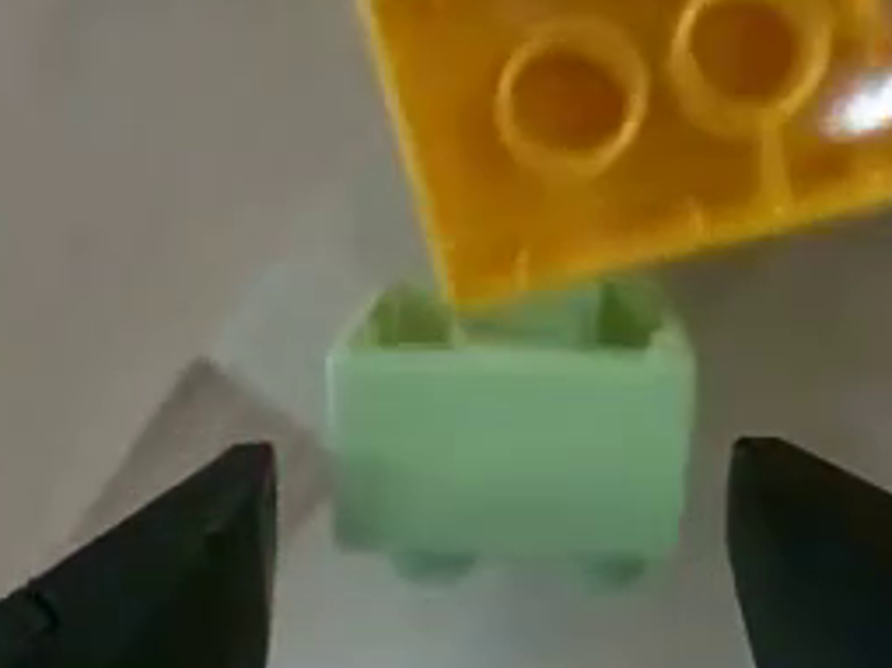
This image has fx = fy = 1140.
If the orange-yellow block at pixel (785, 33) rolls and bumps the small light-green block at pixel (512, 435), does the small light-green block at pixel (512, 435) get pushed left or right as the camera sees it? Left
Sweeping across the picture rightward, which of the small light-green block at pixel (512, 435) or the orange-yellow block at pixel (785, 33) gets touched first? The small light-green block
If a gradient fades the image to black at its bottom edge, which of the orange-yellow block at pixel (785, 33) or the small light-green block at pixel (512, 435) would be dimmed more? The small light-green block
